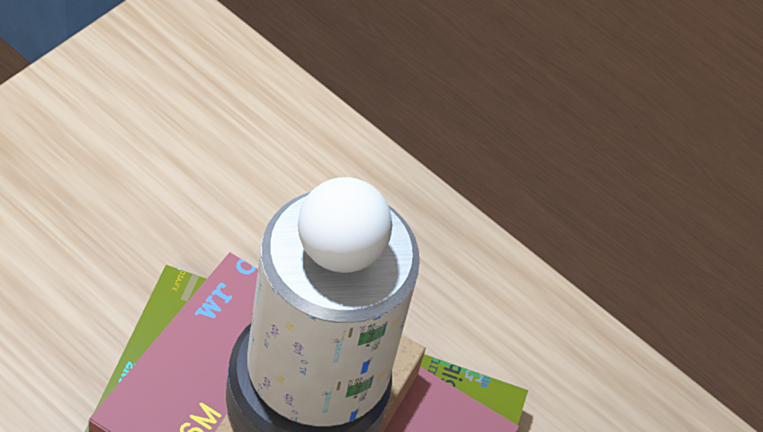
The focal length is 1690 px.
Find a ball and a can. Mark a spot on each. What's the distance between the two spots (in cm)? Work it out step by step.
Ball: pixel (345, 225), depth ≈ 73.9 cm
Can: pixel (327, 324), depth ≈ 76.4 cm
Offset in the image plane ≈ 4.6 cm
Depth offset = 76.4 - 73.9 = 2.5 cm
Distance = sqrt(offset in the image plane^2 + depth offset^2) = sqrt(4.6^2 + 2.5^2) = 5.2 cm
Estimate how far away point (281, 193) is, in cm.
105.1
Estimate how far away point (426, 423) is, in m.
0.932
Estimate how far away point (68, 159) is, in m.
1.045
